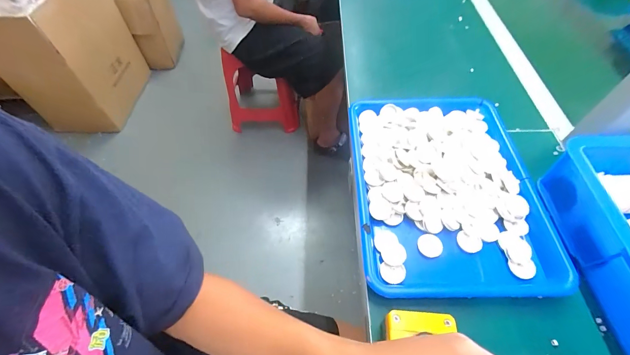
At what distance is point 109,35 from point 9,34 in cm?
36.4

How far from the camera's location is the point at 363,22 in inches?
37.85

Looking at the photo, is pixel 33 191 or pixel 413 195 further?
pixel 413 195

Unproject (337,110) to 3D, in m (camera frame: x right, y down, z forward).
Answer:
(0.095, -0.288, 1.266)

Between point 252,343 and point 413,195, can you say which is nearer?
point 252,343

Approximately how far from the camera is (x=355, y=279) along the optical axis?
3.434ft

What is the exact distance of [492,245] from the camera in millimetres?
398

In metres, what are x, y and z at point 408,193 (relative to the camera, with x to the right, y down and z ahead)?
(0.136, 0.023, 0.430)

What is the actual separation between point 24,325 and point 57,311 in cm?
1.8

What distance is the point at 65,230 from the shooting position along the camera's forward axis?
0.202m

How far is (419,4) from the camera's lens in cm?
84.7

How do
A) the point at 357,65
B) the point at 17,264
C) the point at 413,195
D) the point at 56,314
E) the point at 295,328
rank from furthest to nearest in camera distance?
1. the point at 357,65
2. the point at 413,195
3. the point at 295,328
4. the point at 56,314
5. the point at 17,264

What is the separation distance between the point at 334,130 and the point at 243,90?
775 mm

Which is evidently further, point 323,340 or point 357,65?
point 357,65

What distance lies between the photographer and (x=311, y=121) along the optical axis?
1385 millimetres

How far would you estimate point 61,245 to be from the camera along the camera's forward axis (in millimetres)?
200

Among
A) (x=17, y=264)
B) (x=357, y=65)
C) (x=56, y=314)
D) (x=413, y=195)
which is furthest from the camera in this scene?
(x=357, y=65)

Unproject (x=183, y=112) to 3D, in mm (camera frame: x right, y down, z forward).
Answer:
(-872, -433, 1955)

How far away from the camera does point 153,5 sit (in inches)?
55.53

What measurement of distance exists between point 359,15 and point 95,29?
1286 millimetres

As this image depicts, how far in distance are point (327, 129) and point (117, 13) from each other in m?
1.186

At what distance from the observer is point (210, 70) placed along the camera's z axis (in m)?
1.728

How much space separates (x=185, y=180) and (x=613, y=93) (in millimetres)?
2163
